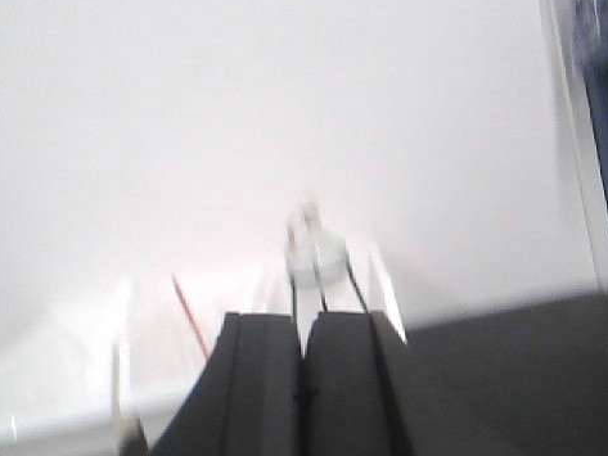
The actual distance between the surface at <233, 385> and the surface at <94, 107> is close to 33 in.
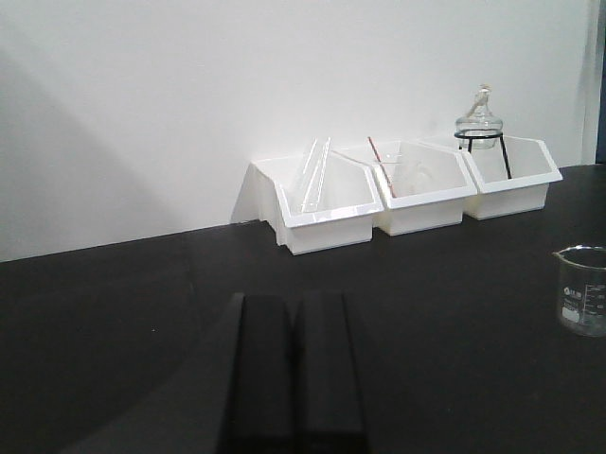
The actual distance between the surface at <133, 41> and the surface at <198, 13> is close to 4 in.
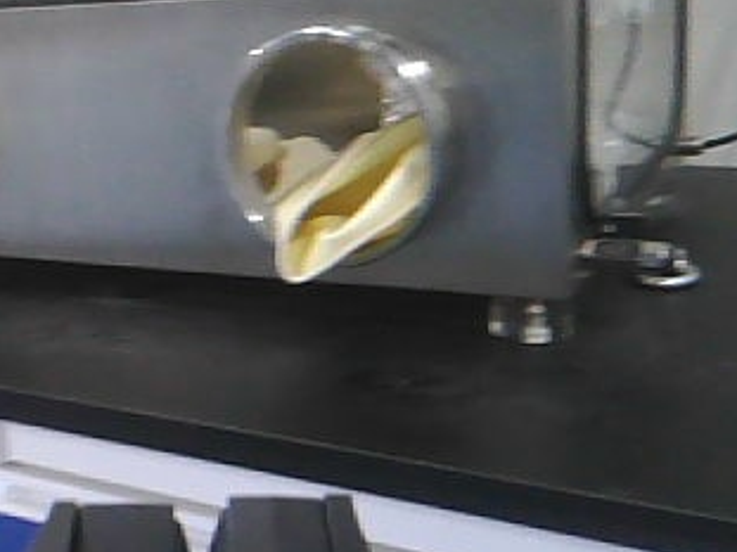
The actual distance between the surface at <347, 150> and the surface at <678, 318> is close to 9 in.
